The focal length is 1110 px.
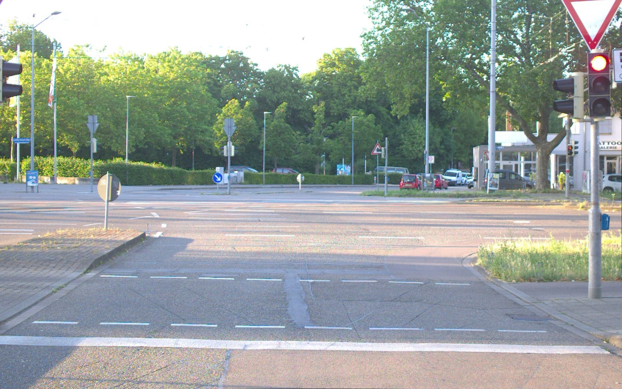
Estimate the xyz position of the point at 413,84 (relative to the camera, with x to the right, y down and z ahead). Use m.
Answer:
(6.63, -6.71, 70.68)

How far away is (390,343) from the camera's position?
10.6 m

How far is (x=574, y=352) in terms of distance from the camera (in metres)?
10.1

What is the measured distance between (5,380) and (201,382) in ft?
4.79

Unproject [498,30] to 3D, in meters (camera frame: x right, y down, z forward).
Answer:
(11.18, -9.38, 65.53)

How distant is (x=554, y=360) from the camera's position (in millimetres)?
9677

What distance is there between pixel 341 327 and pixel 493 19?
55.7m

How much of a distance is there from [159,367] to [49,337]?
195 cm

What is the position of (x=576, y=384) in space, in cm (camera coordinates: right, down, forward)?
(205, 148, 851)

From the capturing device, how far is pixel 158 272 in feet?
54.4

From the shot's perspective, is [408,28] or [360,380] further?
[408,28]

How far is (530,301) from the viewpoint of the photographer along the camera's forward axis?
14.5 meters

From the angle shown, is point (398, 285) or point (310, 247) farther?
point (310, 247)

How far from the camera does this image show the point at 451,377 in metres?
8.74

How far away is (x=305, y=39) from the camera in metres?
38.1

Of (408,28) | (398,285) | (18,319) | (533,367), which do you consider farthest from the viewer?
(408,28)

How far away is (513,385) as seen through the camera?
8510mm

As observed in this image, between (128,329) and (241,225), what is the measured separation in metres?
17.2

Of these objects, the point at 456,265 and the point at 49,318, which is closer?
the point at 49,318

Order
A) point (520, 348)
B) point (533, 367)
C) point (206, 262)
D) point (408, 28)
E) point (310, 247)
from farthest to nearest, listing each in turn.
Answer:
point (408, 28) > point (310, 247) > point (206, 262) > point (520, 348) > point (533, 367)

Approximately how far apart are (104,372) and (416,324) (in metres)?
4.27

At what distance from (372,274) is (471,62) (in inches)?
2145

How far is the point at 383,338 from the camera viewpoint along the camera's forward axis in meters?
10.8
